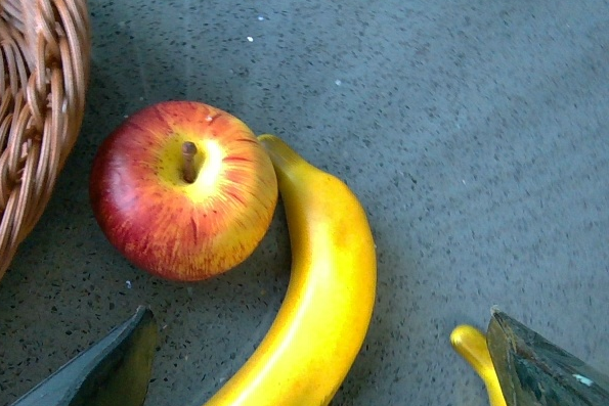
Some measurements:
### Locate a glossy yellow banana and estimate the distance from the camera (cm).
(x=333, y=282), 17.4cm

